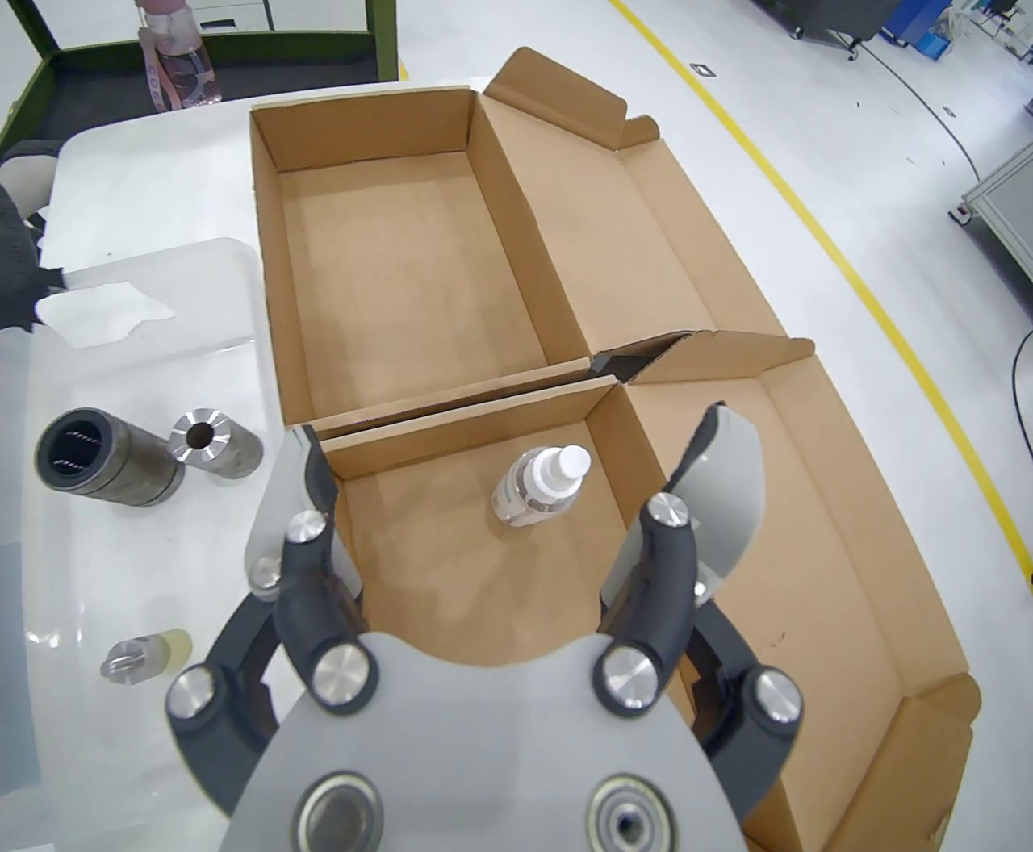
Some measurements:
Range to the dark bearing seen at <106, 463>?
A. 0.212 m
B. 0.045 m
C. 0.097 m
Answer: A. 0.212 m
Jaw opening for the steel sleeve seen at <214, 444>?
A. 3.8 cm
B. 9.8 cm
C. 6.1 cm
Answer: A. 3.8 cm
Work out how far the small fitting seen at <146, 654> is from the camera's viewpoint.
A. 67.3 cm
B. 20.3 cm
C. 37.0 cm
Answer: B. 20.3 cm
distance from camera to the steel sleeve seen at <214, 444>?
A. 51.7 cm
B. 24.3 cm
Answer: B. 24.3 cm
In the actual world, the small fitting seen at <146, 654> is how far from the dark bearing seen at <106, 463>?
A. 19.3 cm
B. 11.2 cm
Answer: B. 11.2 cm
